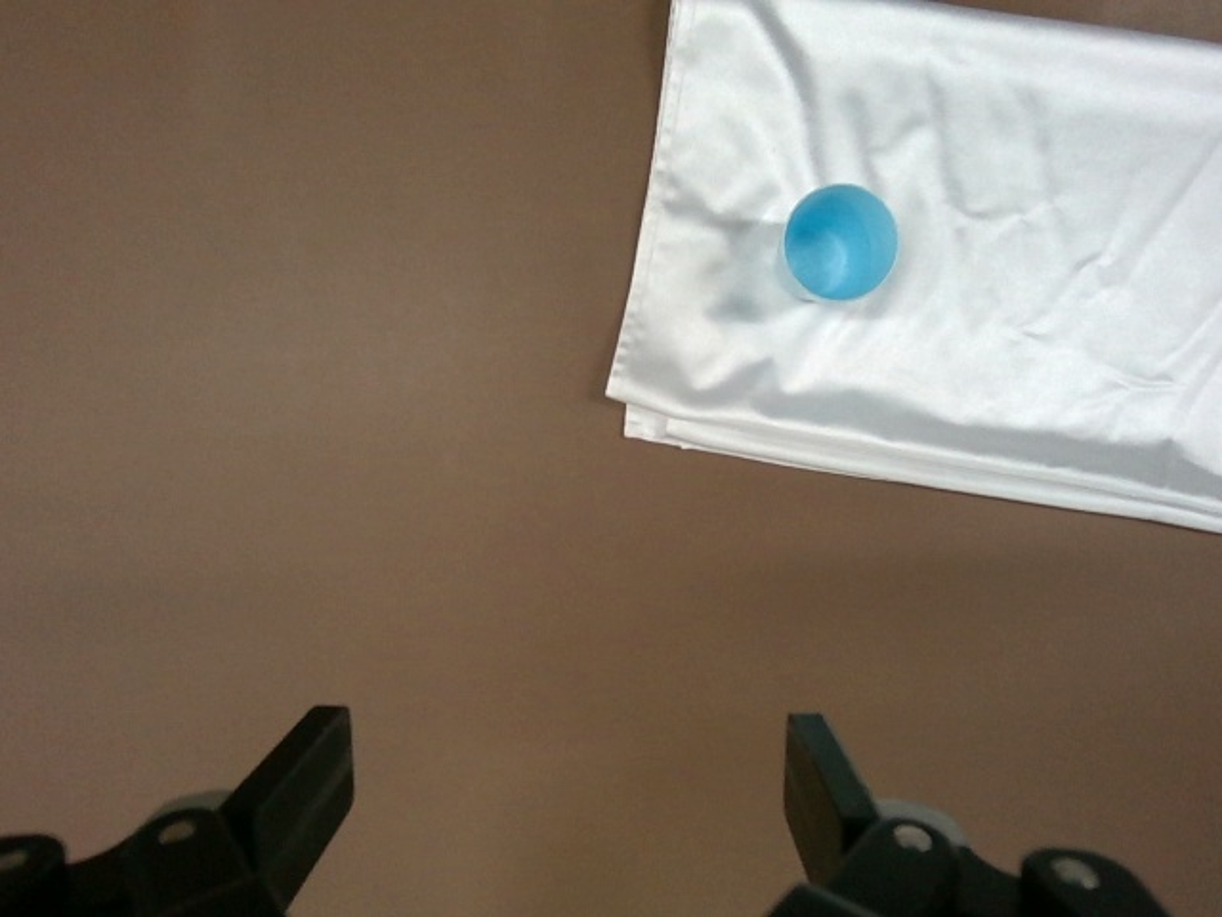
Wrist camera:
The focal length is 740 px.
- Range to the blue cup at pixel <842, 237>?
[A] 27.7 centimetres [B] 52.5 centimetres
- B
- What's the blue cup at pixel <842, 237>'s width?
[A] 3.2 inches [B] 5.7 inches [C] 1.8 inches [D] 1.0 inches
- A
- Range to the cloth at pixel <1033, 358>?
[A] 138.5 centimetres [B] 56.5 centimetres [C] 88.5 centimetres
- B
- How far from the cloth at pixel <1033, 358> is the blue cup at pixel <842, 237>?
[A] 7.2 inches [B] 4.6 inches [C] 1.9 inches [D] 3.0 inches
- A
